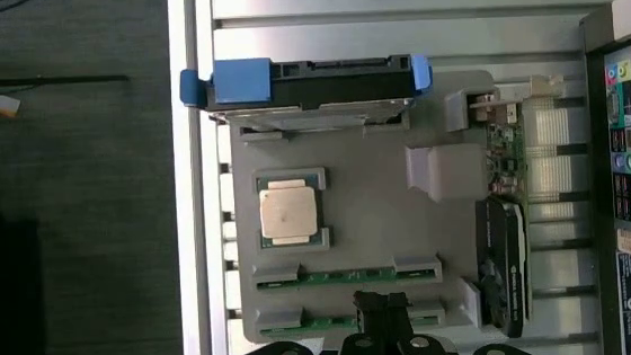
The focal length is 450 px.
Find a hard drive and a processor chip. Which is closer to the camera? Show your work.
Hard drive: at (311, 83), depth ≈ 21.3 cm
Processor chip: at (289, 213), depth ≈ 34.3 cm
Depths: 21.3 < 34.3
Answer: hard drive
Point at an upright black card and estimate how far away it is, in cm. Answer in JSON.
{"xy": [504, 263], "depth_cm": 29.1}
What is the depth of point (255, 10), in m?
0.37
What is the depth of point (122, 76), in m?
1.20
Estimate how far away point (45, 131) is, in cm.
119.5
